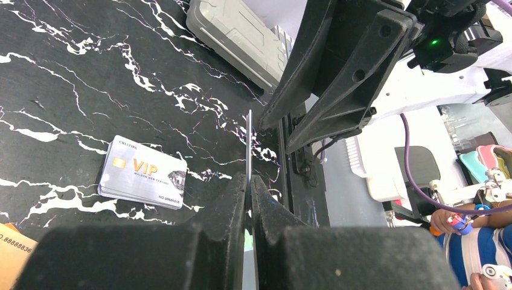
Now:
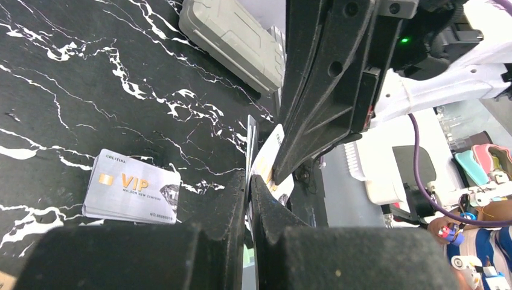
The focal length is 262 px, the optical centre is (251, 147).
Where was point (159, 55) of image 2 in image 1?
[168, 51]
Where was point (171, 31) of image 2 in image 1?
[178, 29]
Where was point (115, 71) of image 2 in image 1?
[127, 65]
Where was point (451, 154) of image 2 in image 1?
[455, 155]
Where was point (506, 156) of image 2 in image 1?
[511, 157]
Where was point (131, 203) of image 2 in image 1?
[141, 185]
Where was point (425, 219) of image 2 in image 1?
[427, 217]
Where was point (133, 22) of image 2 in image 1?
[143, 20]
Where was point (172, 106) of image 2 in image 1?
[179, 98]
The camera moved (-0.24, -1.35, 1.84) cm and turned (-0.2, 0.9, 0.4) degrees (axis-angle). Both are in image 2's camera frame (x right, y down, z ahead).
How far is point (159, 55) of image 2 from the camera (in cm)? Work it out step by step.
Same point in image 1: (168, 51)
Lens distortion: small
With the camera's turn undone = (168, 51) rotated by (0.2, -0.9, -0.4) degrees = (163, 50)
Shift in y = 50 - 55 = -5 px, too small to triangulate
Depth: about 33.5 cm
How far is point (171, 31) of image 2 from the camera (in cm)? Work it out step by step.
Same point in image 1: (178, 29)
Lens distortion: small
With the camera's turn undone = (178, 29) rotated by (0.2, -0.9, -0.4) degrees = (173, 28)
Shift in y = 28 - 31 = -3 px, too small to triangulate
Depth: about 36.6 cm
